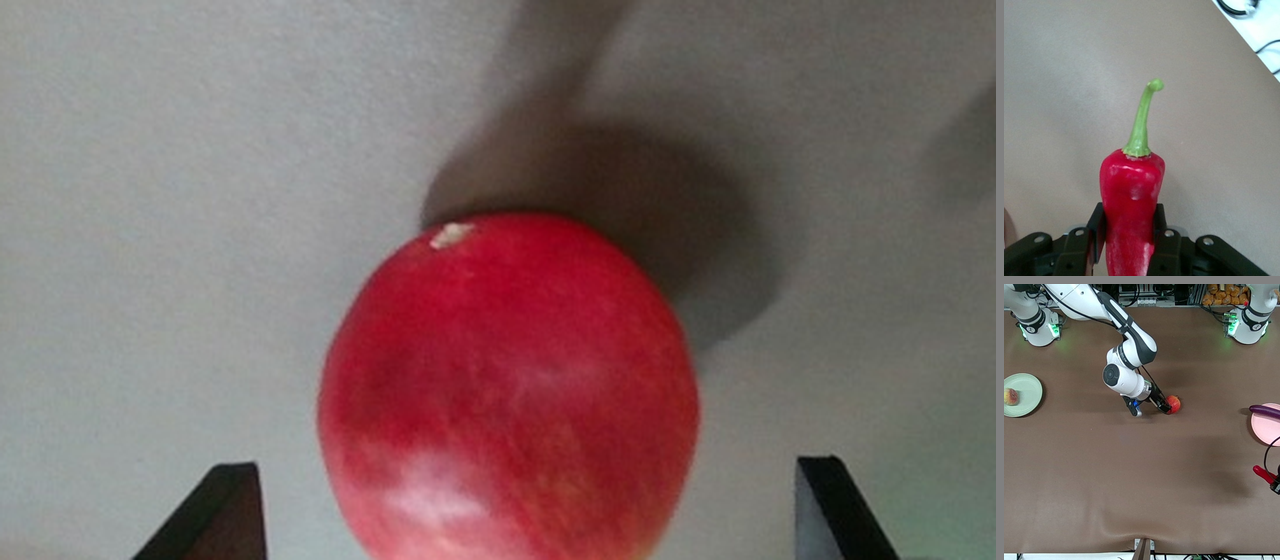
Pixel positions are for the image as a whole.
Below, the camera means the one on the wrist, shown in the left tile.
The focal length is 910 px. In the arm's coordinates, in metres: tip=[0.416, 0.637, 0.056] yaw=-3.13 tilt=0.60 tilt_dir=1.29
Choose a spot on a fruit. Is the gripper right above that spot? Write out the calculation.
Fruit: pixel (509, 414)
Spot straight below the gripper: (531, 477)
Gap right in the picture: about -0.003 m
Gap up in the picture: about 0.023 m
Picture right, in the arm's axes = (cos(yaw), sin(yaw)) = (cos(-3.13), sin(-3.13)) = (-1.000, -0.012)
Picture up, in the arm's axes = (-sin(yaw), cos(yaw)) = (0.012, -1.000)
Move = gap right * picture right + gap up * picture up = -0.003 * (-1.000, -0.012) + 0.023 * (0.012, -1.000) = (0.003, -0.023) m
Target = tip + move = (0.416, 0.637) + (0.003, -0.023) = (0.419, 0.614) m
Distance to move = sqrt(0.003^2 + (-0.023)^2) = 0.023 m
Lined up (within 0.02 m)? 0.023 >= 0.02, so no
